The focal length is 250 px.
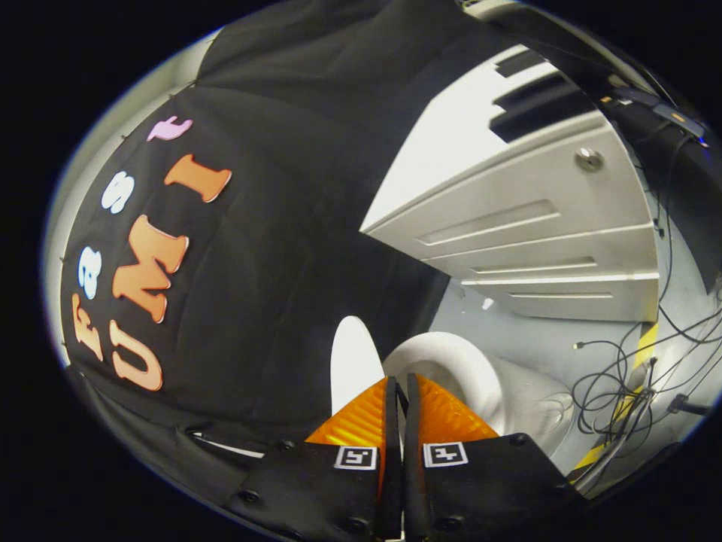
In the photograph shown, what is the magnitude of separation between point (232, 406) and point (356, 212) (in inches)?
46.78

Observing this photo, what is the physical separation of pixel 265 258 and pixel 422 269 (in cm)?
75.2

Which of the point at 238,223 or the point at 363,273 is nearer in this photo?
the point at 238,223

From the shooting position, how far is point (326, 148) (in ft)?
3.29

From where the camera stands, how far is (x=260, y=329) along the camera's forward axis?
3.050 ft

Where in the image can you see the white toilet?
[465, 369]

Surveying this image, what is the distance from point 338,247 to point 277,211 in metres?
0.31

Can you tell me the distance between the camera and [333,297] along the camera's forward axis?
3.451 ft

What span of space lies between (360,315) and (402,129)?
3.322ft

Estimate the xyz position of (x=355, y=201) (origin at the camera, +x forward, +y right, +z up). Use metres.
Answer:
(1.068, -0.033, 0.357)

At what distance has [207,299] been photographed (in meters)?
0.85

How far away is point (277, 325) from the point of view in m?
0.96

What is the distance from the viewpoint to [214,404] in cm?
83.3

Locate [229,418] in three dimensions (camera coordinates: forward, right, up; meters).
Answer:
(0.864, -0.691, -0.792)

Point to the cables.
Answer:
(621,393)

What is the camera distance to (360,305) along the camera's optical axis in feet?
3.62

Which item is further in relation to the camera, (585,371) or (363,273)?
(363,273)

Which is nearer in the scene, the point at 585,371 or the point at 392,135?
the point at 585,371

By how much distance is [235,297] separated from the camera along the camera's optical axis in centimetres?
89.3
